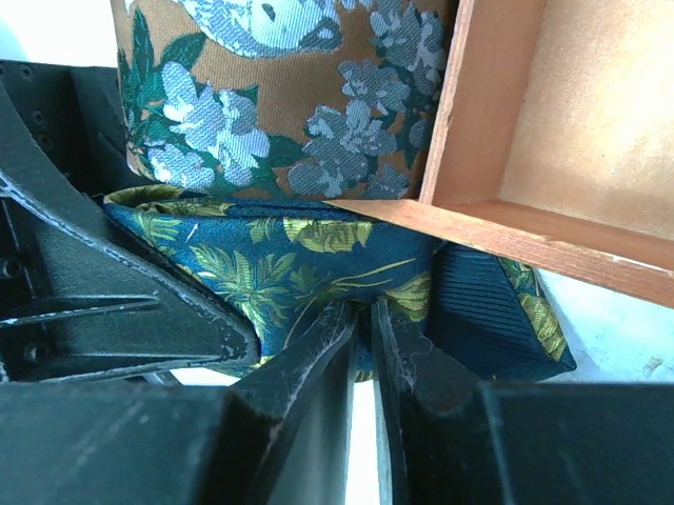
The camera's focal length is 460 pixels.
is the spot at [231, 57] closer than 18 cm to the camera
Yep

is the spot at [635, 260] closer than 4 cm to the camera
Nope

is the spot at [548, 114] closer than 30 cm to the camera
Yep

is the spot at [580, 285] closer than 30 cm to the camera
Yep

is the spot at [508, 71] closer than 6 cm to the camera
Nope

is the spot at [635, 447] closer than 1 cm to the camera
Nope

